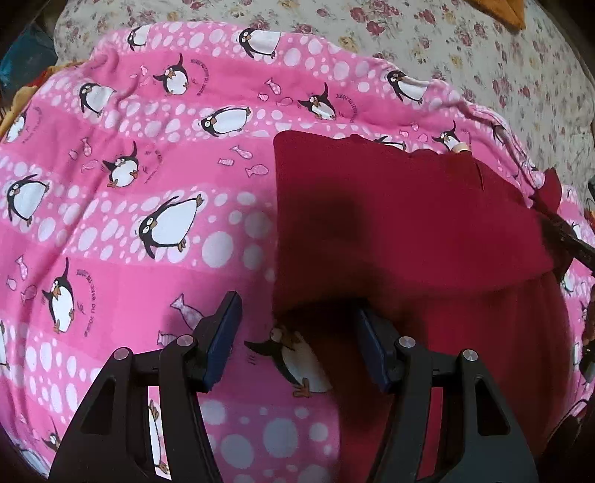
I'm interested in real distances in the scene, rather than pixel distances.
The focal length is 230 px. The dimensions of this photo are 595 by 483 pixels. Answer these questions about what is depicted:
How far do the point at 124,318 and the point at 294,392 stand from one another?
0.11 meters

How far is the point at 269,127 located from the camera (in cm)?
22.0

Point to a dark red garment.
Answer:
[402,222]

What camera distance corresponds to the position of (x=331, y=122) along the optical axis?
24.0cm

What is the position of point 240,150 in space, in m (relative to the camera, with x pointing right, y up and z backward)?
(-0.048, 0.083, -0.188)

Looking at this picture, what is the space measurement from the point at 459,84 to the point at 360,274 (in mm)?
347

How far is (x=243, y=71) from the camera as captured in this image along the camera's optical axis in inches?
8.20

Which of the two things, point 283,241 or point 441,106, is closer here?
point 283,241

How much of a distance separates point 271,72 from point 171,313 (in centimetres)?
26.3

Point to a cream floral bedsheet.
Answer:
(483, 48)

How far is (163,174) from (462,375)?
23.9 centimetres

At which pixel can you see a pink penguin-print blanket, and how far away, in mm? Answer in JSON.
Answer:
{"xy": [156, 185], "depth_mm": 168}

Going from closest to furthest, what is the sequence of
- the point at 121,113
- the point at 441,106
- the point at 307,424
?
the point at 307,424, the point at 121,113, the point at 441,106

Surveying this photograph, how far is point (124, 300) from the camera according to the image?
11.3cm

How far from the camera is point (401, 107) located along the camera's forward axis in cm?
22.4

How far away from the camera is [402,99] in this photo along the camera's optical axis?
0.21m

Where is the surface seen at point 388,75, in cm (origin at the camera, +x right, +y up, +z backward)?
(11.0, 19.9, -20.0)

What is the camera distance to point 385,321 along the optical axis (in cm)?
8.8

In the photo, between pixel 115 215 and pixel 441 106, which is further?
pixel 441 106

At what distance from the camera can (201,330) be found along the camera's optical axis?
8.4cm
